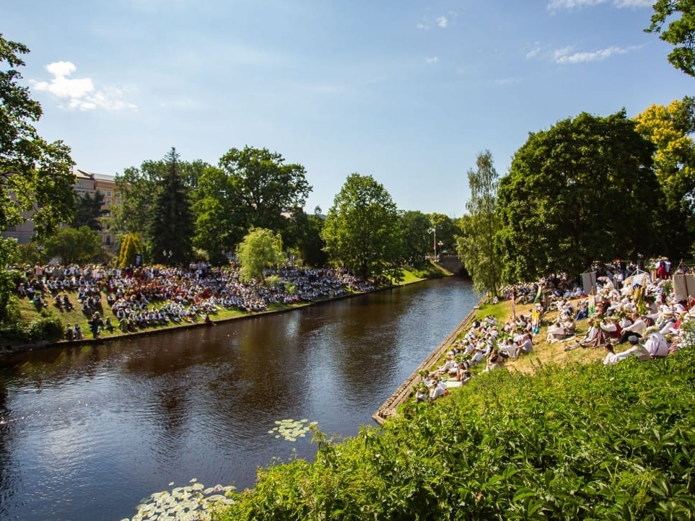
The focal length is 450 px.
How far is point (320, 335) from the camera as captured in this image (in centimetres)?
3158

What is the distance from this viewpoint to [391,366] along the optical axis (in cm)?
2331

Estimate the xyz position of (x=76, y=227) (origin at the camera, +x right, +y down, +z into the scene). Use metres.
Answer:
(-46.40, -5.68, 78.36)

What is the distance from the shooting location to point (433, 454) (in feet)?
18.2

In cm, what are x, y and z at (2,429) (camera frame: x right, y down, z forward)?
(-1167, 572, 1571)

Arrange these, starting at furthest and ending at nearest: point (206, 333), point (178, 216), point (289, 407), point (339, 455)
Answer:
point (178, 216) > point (206, 333) > point (289, 407) > point (339, 455)

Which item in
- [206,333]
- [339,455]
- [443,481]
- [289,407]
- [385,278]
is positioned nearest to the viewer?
[443,481]

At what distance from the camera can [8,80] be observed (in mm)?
18181

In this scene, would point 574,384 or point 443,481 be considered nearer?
point 443,481

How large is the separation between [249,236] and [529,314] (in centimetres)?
3147

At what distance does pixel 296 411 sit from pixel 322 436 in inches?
425

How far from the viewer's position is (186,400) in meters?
18.8

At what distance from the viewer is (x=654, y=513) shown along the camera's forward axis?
3708mm

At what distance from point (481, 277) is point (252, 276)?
23.7m

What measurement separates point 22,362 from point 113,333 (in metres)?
6.15

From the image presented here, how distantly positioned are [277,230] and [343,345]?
3474 centimetres

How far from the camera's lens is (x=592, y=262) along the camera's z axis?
1060 inches

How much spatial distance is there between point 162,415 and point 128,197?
6620cm

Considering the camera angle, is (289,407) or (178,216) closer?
(289,407)

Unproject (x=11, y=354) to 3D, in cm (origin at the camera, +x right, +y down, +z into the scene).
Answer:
(-1796, 503, 2475)

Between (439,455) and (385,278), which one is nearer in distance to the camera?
(439,455)

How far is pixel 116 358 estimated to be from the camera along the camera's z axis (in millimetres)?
24927

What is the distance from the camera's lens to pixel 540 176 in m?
27.7
